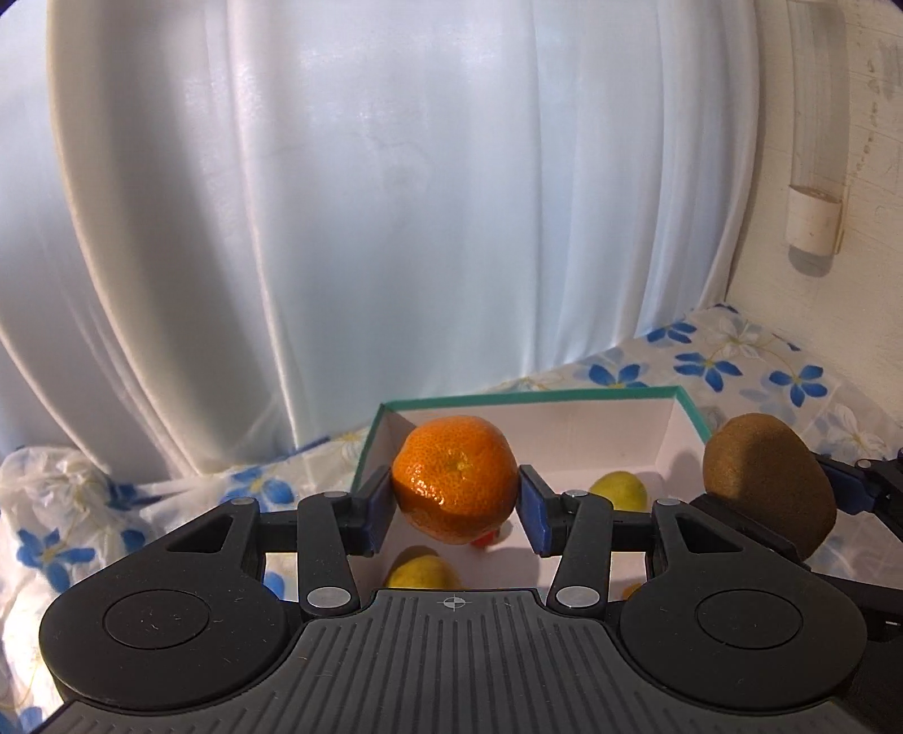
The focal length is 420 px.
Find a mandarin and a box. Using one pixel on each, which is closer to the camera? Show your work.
Mandarin: at (455, 479), depth ≈ 12.2 cm
Box: at (616, 421), depth ≈ 38.3 cm
Comparison: 12.2 < 38.3
Closer to the camera: mandarin
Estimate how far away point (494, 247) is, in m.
0.440
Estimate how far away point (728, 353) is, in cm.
54.9
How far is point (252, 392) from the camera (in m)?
0.421
